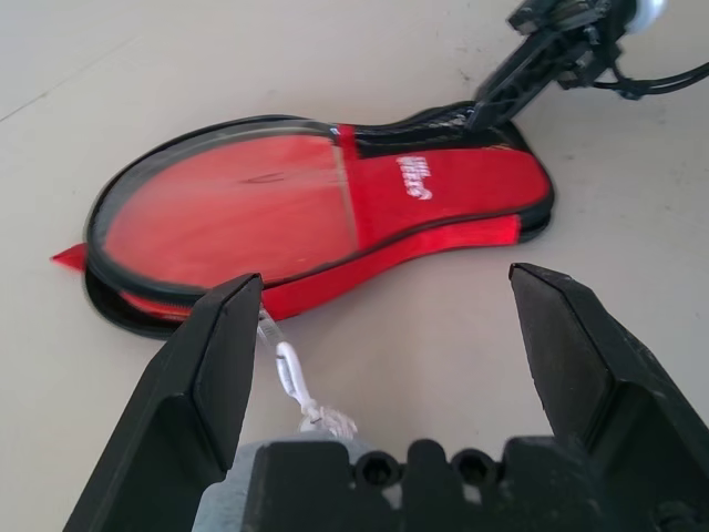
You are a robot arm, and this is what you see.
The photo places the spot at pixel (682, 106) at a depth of 35.6 cm.
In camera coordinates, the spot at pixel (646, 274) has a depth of 25.4 cm.
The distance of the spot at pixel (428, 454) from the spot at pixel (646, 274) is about 24.9 cm.
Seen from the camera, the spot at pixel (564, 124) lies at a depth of 34.8 cm.
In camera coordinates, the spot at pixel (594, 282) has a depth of 25.1 cm.
